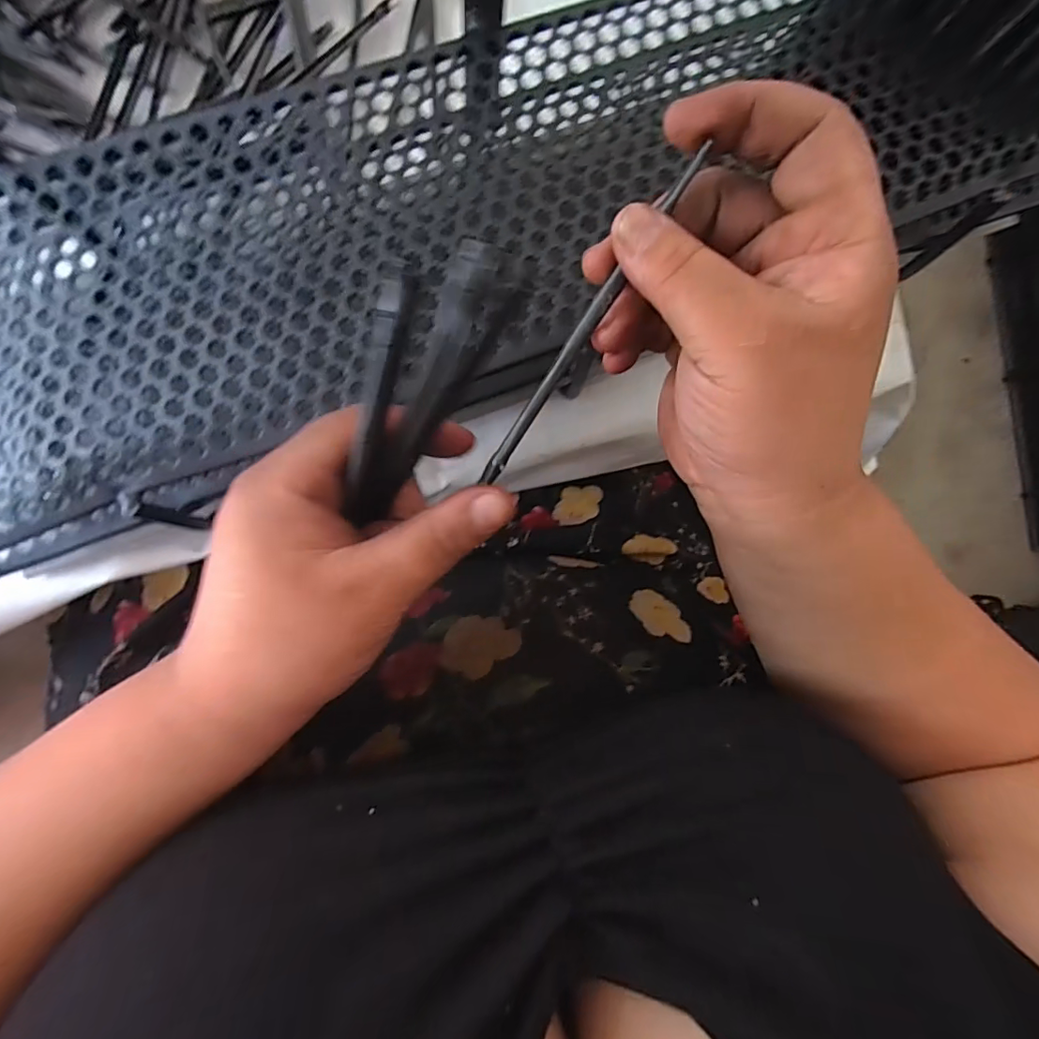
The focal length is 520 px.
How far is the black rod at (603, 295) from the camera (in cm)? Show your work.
Opposite edges: (708, 141), (483, 485)
Real size ≈ 14.1 cm
Size in pixels = √((708 − 483)² + (485 − 141)²) = 411 px
Depth = focal length × real size / size in pixels = 520 × 14.1 / 411 = 17.8 cm
